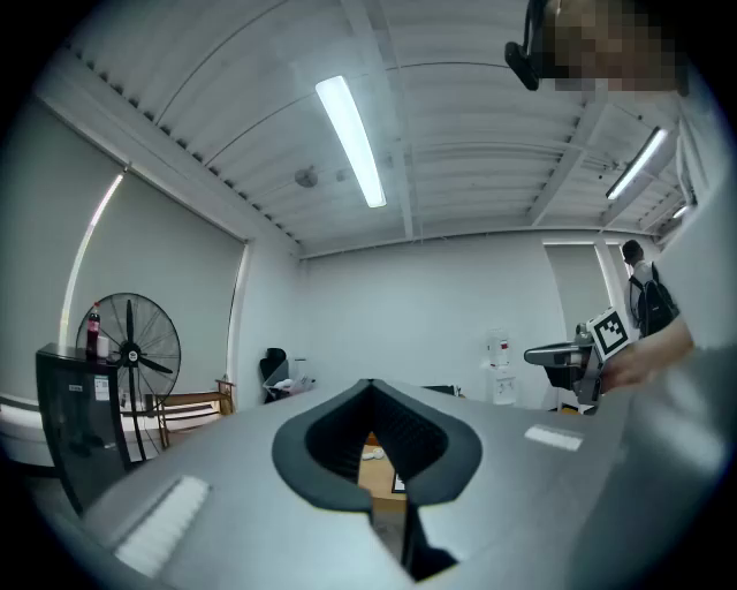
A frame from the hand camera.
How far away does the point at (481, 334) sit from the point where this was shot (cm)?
198.3 cm
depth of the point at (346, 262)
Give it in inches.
112.2 in
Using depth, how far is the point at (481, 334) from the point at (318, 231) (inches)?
109.3 in
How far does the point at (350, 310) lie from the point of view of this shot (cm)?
258.5 cm
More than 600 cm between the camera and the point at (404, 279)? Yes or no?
no
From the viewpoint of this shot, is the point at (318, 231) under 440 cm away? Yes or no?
yes
